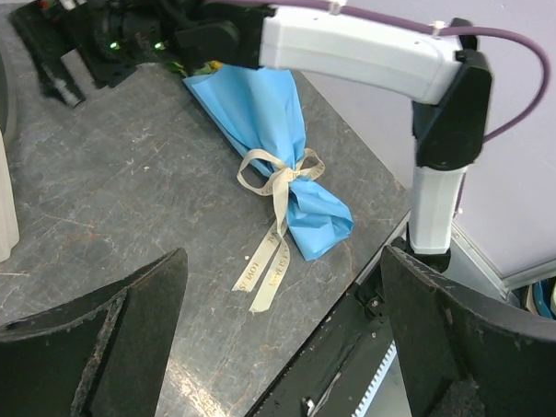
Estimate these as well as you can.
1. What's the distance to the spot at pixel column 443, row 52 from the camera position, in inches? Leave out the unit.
12.2
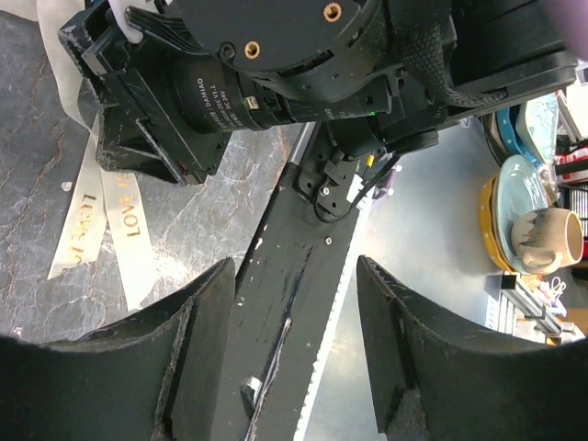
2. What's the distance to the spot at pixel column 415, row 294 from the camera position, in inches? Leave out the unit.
4.1
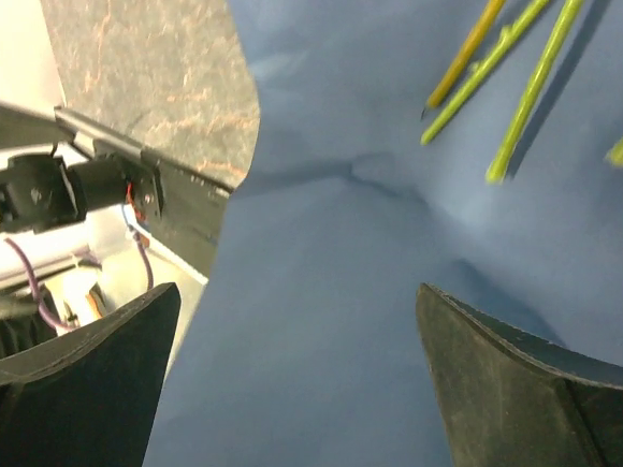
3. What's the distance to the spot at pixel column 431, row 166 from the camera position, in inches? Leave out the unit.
8.7
